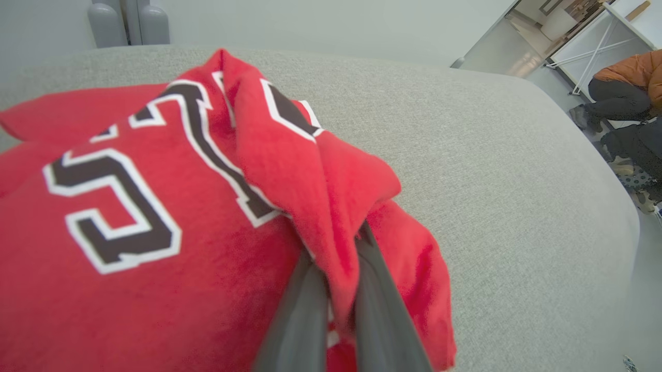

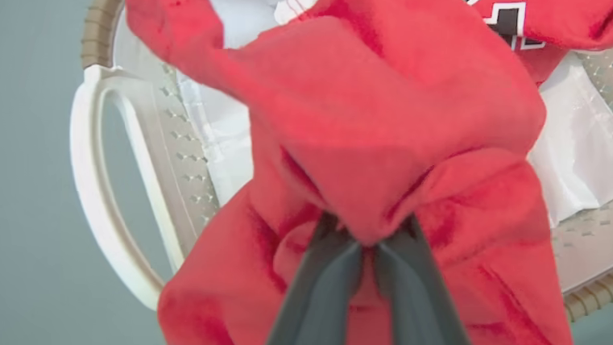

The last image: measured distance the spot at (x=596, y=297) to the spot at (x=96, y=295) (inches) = 13.8
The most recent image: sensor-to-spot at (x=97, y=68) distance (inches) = 7.3
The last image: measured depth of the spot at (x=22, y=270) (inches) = 13.8
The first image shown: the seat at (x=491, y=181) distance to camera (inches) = 11.3
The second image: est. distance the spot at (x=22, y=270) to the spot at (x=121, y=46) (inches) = 10.0
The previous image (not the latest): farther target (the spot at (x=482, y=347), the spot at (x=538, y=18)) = spot at (x=538, y=18)
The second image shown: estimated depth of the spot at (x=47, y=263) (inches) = 13.7
